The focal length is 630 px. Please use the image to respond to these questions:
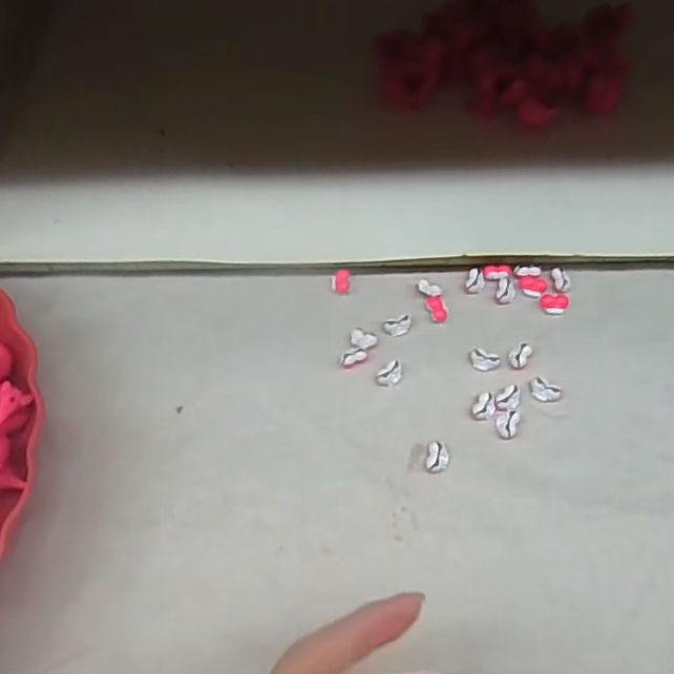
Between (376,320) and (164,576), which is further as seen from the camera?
(376,320)

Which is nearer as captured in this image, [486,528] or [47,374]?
[486,528]

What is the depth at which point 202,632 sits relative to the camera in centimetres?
26.1

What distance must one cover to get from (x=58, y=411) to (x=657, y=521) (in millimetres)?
288

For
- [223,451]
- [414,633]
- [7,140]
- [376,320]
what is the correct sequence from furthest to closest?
1. [7,140]
2. [376,320]
3. [223,451]
4. [414,633]

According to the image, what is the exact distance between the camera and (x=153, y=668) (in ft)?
0.836

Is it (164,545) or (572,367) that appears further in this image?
(572,367)

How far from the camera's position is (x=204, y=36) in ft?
1.770

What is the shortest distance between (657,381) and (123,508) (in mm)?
269

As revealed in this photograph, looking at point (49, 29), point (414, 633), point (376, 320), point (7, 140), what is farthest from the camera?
point (49, 29)

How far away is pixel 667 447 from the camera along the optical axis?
30.0cm

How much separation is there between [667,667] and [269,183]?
38.9 centimetres

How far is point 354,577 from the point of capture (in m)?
0.275

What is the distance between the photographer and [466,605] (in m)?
0.267

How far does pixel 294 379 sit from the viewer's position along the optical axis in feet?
1.059

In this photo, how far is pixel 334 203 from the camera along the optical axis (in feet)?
1.596

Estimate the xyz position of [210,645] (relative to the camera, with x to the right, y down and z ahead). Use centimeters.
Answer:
(-5.2, 12.6, 25.8)

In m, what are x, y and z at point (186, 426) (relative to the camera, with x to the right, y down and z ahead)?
(-0.075, 0.045, 0.313)

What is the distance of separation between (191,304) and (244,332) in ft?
0.115

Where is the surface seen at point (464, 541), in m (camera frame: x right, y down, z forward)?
(0.057, 0.091, 0.282)

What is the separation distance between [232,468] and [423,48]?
0.942ft

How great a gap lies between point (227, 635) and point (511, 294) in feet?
0.719

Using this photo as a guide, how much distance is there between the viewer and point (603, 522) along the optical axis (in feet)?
0.934
